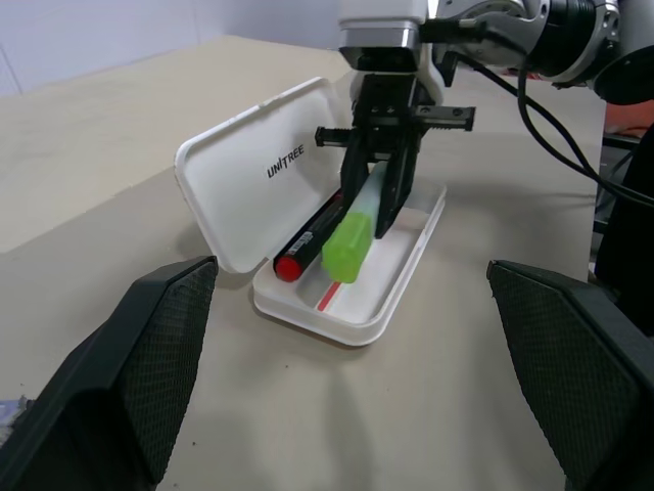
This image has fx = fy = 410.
I'd like to know which is nearer the camera: the green marker at (357, 230) or the point at (285, 471). Answer in JSON.

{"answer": "point at (285, 471)"}

Does the red marker at (308, 238) sit beyond the 46 cm mark from the camera? Answer in JSON.

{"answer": false}

What's the as-the-crow-flies distance from the green marker at (357, 230) to the red marker at (308, 238) in cm? Answer in JSON.

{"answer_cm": 6.0}

Kindly provide the distance between the point at (390, 371) and the point at (278, 99). Measure in cm. Answer in JSON.

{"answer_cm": 19.9}

